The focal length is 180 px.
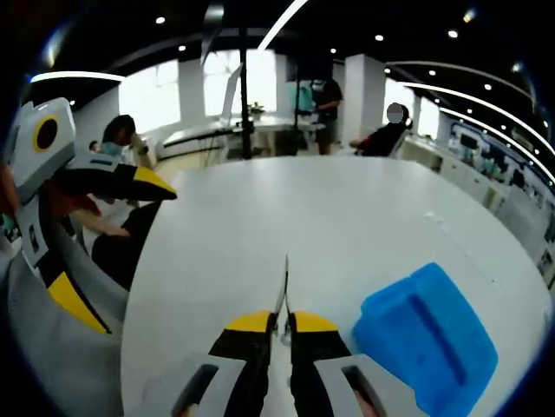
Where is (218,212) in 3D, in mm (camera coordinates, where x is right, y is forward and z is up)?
(-115, 332, 16)

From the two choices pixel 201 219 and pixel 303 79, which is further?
pixel 303 79

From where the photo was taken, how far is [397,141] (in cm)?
125.6

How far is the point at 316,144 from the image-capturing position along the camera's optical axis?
2364 mm

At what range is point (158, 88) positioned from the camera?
8.663ft

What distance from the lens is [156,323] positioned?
0.147 metres

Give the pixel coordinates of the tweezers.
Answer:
[284,291]

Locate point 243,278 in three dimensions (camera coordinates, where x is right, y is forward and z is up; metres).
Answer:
(-0.045, 0.212, -0.069)

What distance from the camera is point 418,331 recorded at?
13.4 cm

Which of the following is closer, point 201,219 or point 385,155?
point 201,219

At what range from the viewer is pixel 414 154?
8.104ft

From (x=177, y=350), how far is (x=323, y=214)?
1.006ft

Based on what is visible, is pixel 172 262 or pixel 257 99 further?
pixel 257 99

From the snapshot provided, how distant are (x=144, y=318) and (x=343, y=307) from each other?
0.231 m

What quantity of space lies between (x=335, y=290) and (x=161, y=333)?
20.3 centimetres

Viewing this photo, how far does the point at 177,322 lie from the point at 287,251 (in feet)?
0.556

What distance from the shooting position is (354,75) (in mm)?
2602

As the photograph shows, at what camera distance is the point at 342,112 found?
3414mm
